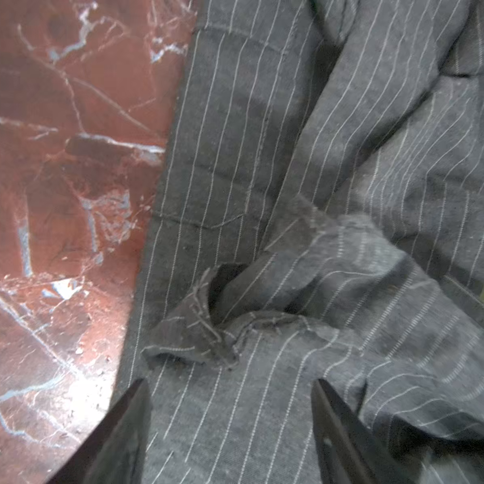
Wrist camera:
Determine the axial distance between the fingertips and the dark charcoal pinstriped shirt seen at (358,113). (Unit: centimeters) 11.5 centimeters.
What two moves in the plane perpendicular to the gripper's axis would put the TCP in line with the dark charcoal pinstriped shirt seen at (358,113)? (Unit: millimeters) Right by 78 millimeters / up by 79 millimeters.
